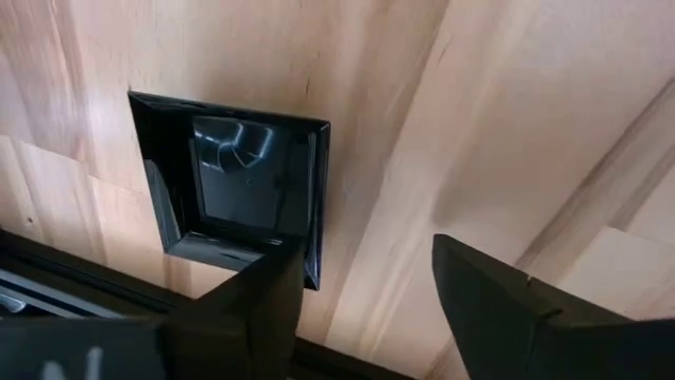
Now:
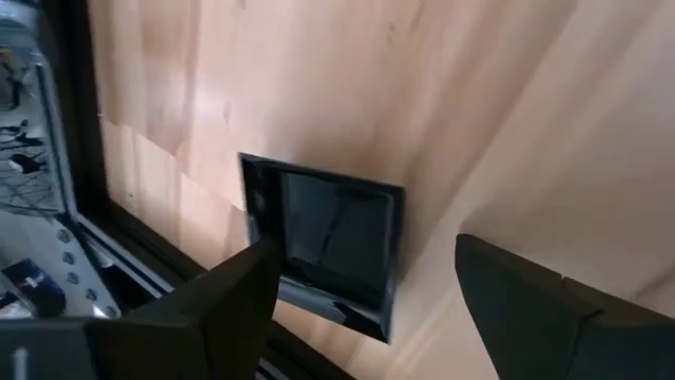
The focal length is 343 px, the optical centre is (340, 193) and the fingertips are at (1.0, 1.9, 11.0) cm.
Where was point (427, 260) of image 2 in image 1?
[383, 205]
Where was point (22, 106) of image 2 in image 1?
out of view
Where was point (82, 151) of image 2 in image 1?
out of view
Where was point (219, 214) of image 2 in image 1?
[144, 213]
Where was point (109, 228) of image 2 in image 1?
[8, 263]
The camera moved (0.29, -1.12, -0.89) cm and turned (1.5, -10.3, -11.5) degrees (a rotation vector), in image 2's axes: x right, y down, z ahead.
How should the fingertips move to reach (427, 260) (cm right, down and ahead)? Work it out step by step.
Match in image 1: (383, 205)
Lens distortion: small
Corrected for the turn = (383, 205) rotated by (-1.5, 10.3, 11.5) degrees = (443, 230)
Parallax in y = 230 - 260 = -30 px
Pixels from centre = 230 - 193 = 37 px
Depth = (focal length * move down - pixels from centre * move ahead) / parallax = (343 * (-1.12) - 37 * (-0.89)) / (-30) = (-384.16 - (-32.93)) / (-30) = -351.23 / (-30) = 11.7 cm
Right of the camera = (x - centre x) * depth / focal length = (427 - 340) * 11.7 / 343 = 3.0 cm
Down from the camera = (y - centre y) * depth / focal length = (260 - 193) * 11.7 / 343 = 2.3 cm
Offset = (right, down, depth) - fingertips = (3.0, 2.3, 11.7) - (1.0, 1.9, 11.0) = (2.0, 0.4, 0.7) cm
Is that point where the fingertips would close? maybe
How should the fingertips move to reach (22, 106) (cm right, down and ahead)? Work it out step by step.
Match in image 1: out of view, so can't triangulate
Depth by eye: about 17.2 cm
Right of the camera: about -16.2 cm
Down from the camera: about -4.4 cm
Offset = (right, down, depth) - fingertips = (-16.2, -4.4, 17.2) - (1.0, 1.9, 11.0) = (-17.2, -6.3, 6.2) cm
Is that point where the fingertips would close? no
